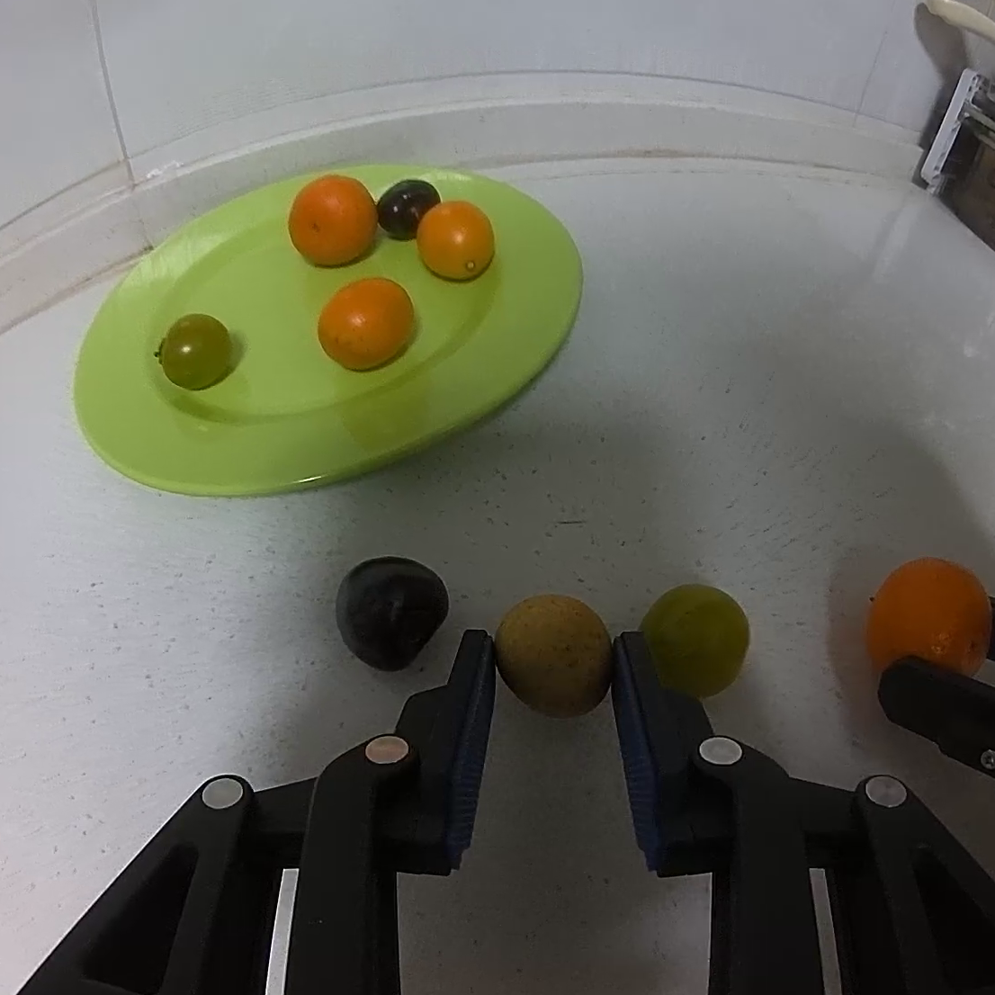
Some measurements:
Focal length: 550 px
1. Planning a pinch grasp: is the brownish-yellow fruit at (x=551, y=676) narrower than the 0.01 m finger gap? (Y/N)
N
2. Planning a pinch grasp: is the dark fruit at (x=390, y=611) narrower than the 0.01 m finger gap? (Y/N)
N
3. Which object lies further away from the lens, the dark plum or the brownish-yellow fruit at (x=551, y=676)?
The dark plum is further.
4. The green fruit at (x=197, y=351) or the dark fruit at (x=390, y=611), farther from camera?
Farther: the green fruit
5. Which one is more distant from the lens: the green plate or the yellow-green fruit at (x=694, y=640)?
The green plate is deeper.
